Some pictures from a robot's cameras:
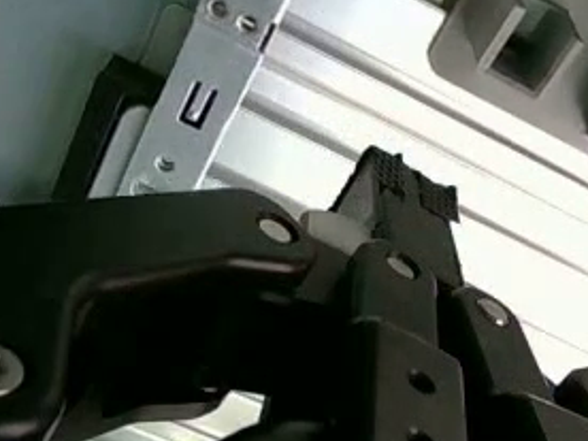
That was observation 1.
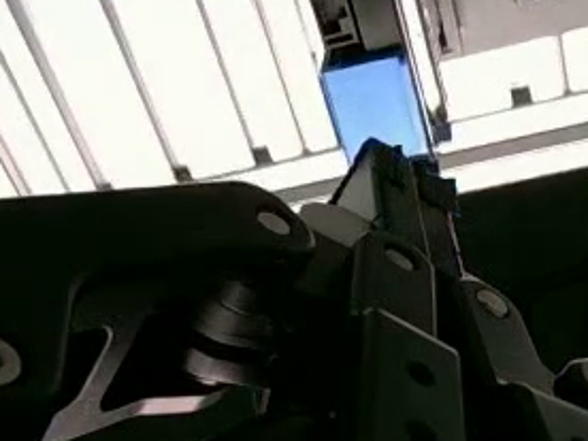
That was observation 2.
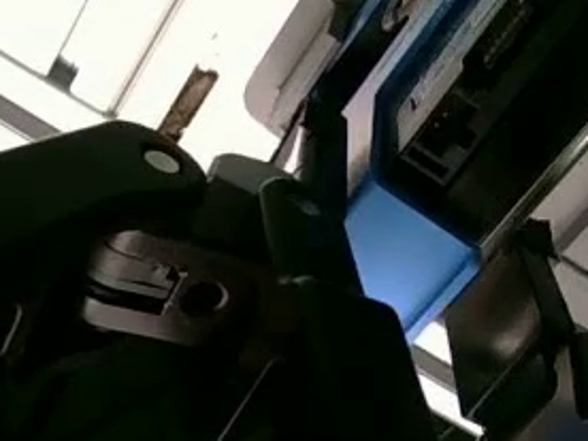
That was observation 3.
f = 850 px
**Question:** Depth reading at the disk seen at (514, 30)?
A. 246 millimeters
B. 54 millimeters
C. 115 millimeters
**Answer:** C.

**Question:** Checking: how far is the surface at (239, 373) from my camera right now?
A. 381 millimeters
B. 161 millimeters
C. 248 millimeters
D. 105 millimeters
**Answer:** D.

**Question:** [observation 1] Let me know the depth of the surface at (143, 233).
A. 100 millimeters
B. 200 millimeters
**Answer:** A.

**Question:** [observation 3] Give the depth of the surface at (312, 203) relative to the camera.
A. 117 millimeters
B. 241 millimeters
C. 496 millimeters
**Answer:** A.

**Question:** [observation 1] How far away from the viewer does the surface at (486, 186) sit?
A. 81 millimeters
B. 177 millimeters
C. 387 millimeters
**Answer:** C.

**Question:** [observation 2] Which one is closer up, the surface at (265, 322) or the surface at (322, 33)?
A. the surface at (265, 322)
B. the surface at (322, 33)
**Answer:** A.

